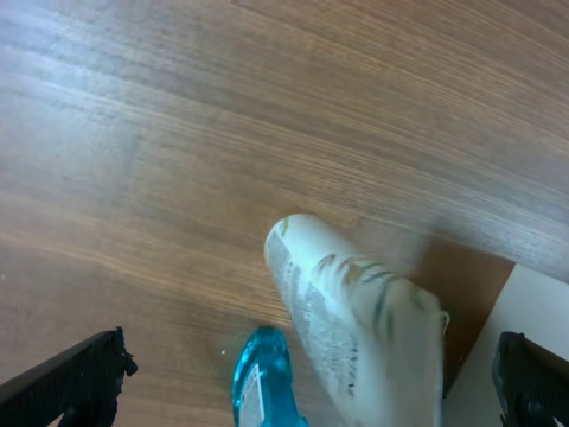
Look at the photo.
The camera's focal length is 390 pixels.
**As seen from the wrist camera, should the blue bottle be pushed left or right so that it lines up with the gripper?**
right

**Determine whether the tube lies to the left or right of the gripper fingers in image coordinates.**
right

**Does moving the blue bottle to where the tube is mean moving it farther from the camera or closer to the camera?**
closer

